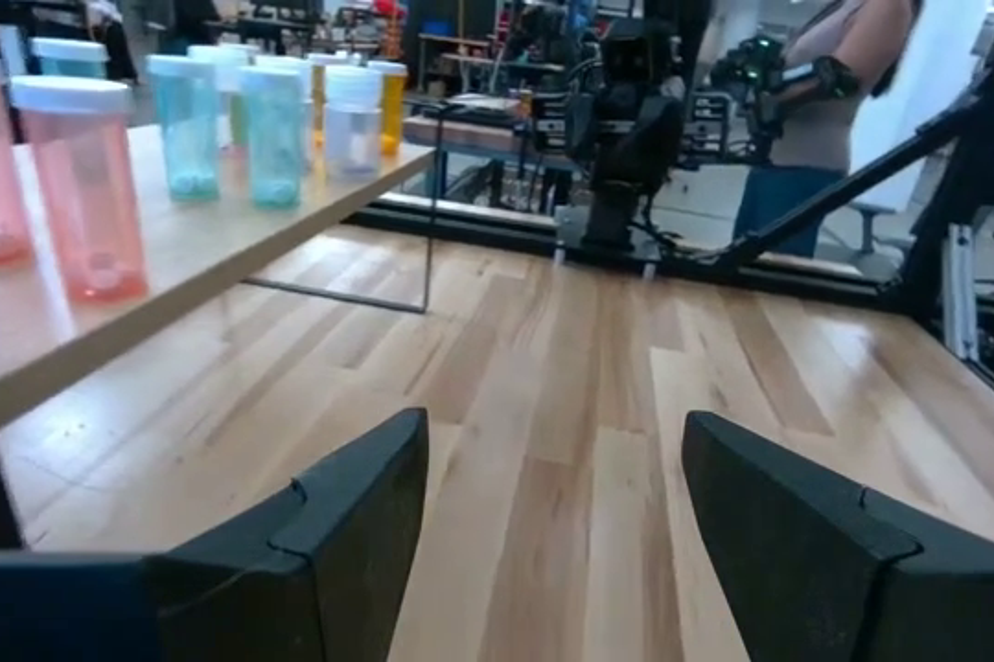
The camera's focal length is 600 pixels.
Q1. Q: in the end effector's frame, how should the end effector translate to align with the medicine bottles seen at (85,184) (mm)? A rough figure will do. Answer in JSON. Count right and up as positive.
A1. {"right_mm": -136, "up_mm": 38}

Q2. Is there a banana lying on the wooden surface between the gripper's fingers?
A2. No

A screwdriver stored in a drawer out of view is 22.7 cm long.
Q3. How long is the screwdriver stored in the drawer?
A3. The screwdriver is 22.7 cm long.

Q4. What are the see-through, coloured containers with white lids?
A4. Pill bottles

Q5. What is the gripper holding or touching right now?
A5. The gripper isn't holding or touching anything.

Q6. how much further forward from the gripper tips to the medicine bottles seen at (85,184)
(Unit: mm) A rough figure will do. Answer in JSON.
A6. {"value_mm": 80}

